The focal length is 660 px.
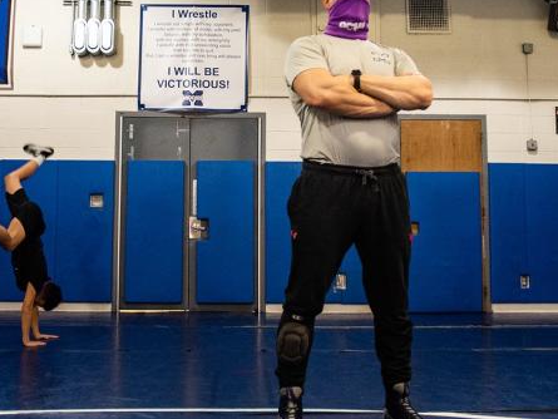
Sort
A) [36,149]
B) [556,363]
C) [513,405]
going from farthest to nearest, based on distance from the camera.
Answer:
1. [36,149]
2. [556,363]
3. [513,405]

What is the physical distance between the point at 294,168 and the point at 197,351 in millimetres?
3645

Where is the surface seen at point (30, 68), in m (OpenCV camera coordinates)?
(-2.95, -1.72, 8.45)

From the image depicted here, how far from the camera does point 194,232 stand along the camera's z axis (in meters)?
8.13

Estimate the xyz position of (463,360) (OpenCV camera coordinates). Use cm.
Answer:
(118, 96, 417)

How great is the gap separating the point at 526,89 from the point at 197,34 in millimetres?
4163

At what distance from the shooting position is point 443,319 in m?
7.14

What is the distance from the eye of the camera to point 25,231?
5.09 meters

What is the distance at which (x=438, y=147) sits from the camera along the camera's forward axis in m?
8.01

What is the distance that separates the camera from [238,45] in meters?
8.18

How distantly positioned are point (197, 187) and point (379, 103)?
5990 mm

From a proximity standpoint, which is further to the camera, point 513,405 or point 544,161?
point 544,161

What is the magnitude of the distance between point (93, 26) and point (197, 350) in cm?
491

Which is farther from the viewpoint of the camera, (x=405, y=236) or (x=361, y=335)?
(x=361, y=335)

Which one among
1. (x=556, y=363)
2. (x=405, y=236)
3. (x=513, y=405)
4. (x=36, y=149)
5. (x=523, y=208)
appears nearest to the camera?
(x=405, y=236)

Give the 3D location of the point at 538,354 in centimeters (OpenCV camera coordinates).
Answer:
(176, 99, 437)

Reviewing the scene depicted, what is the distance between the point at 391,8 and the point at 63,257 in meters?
4.94

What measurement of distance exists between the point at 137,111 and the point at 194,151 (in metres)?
0.83

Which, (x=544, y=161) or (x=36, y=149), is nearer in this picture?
(x=36, y=149)

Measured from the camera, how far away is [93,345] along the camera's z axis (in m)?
5.19

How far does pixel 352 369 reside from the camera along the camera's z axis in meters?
3.91

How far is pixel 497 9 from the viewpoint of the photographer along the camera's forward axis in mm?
8041

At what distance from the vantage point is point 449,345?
4908 millimetres
